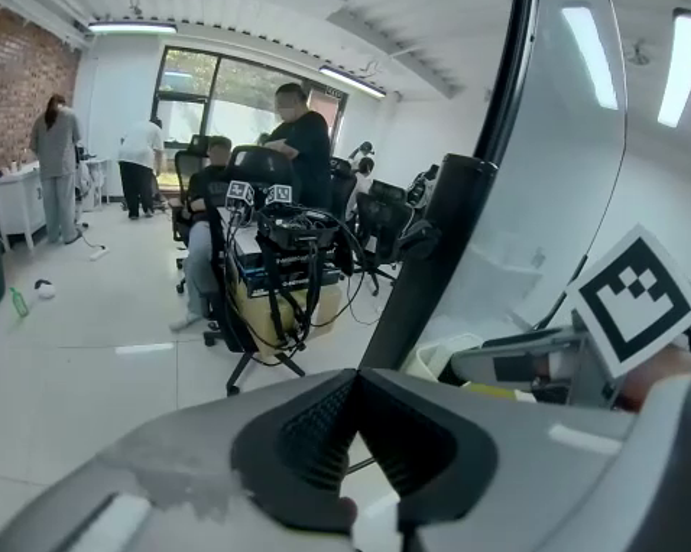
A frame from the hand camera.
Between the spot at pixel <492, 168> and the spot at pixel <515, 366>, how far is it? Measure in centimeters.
15.1 cm
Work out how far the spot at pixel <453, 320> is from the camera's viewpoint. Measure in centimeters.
23.8 cm
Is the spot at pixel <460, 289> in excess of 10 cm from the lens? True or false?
True
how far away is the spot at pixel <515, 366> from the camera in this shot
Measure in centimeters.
14.5 cm
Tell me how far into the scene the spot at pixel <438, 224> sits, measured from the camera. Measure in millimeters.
136 mm
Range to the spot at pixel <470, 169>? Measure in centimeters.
11.2 cm
